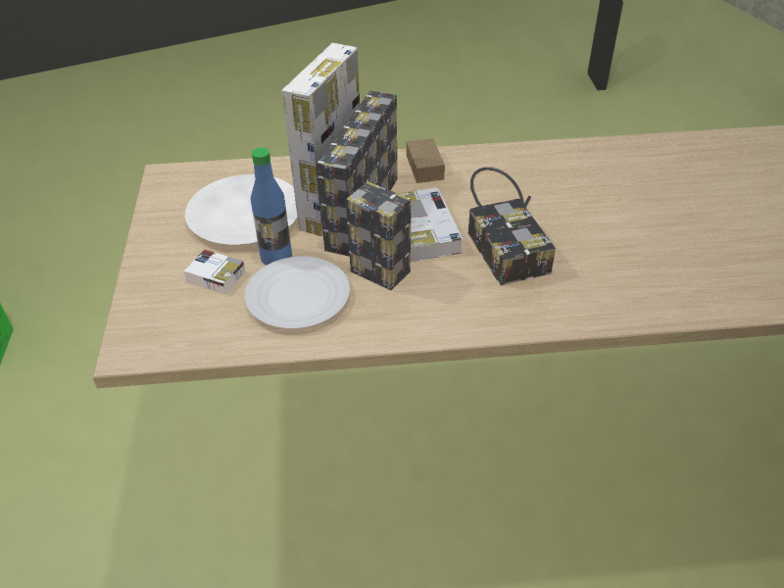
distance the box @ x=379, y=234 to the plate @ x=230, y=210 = 0.4 meters
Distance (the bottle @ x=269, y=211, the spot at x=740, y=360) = 1.6 meters
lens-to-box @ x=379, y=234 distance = 1.3 meters
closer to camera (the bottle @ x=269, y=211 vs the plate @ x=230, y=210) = the bottle
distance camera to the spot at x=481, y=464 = 2.0 meters
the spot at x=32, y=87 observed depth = 3.5 meters
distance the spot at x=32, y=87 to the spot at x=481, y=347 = 3.0 meters
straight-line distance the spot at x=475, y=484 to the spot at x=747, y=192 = 0.9 meters
